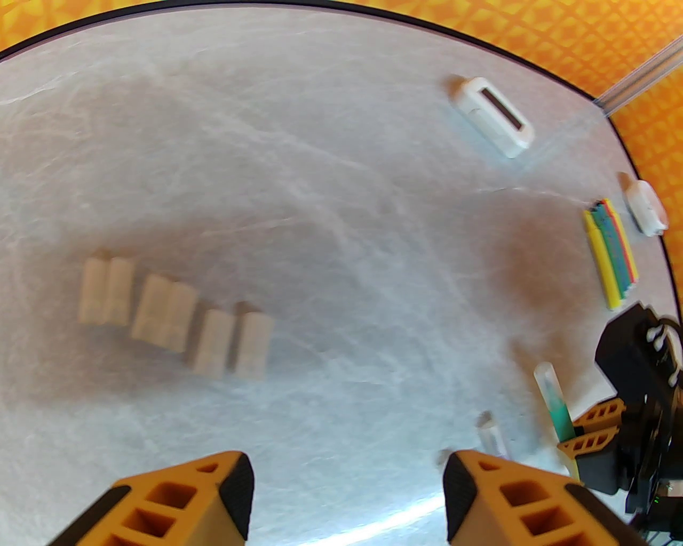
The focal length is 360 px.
- whats the distance gripper tips -> the white digital timer at <489, 111>
Give it in millimeters. Answer in a sentence.
- It measures 327 mm.
